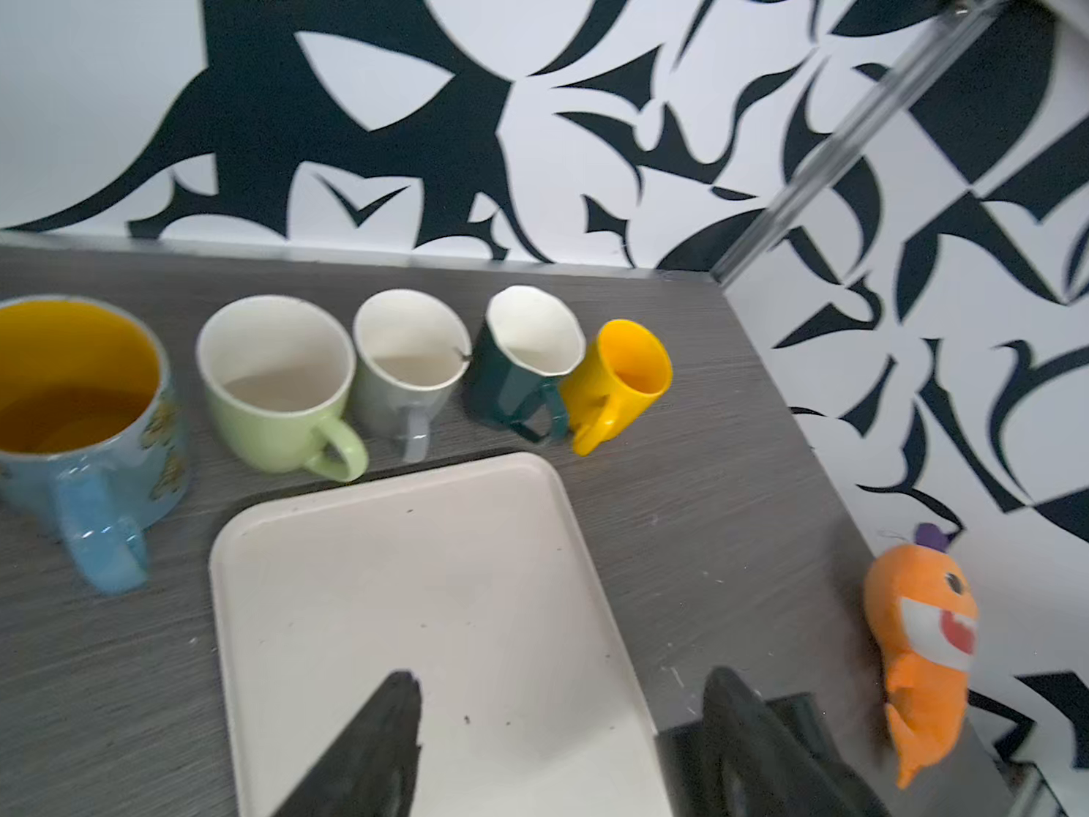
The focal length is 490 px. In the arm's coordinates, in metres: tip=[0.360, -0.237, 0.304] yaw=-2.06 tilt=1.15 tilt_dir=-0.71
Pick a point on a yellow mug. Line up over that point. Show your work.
Yellow mug: pixel (600, 392)
Where the gripper would land: (351, 774)
Error right in the picture ~ 0.146 m
Error up in the picture ~ 0.269 m
Picture right, in the arm's axes = (cos(yaw), sin(yaw)) = (cos(-2.06), sin(-2.06)) = (-0.470, -0.883)
Picture up, in the arm's axes = (-sin(yaw), cos(yaw)) = (0.883, -0.470)
Move = error right * picture right + error up * picture up = 0.146 * (-0.470, -0.883) + 0.269 * (0.883, -0.470) = (0.169, -0.255) m
Target = tip + move = (0.360, -0.237) + (0.169, -0.255) = (0.529, -0.492) m
Distance to move = sqrt(0.169**2 + (-0.255)**2) = 0.306 m
Lined up to begin with (within 0.02 m)? 0.306 >= 0.02, so no
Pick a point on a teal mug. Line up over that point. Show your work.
Teal mug: pixel (532, 342)
Where the gripper would land: (351, 774)
Error right in the picture ~ 0.076 m
Error up in the picture ~ 0.295 m
Picture right, in the arm's axes = (cos(yaw), sin(yaw)) = (cos(-2.06), sin(-2.06)) = (-0.470, -0.883)
Picture up, in the arm's axes = (-sin(yaw), cos(yaw)) = (0.883, -0.470)
Move = error right * picture right + error up * picture up = 0.076 * (-0.470, -0.883) + 0.295 * (0.883, -0.470) = (0.225, -0.206) m
Target = tip + move = (0.360, -0.237) + (0.225, -0.206) = (0.585, -0.443) m
Distance to move = sqrt(0.225**2 + (-0.206)**2) = 0.305 m
Lined up to begin with (within 0.02 m)? 0.305 >= 0.02, so no
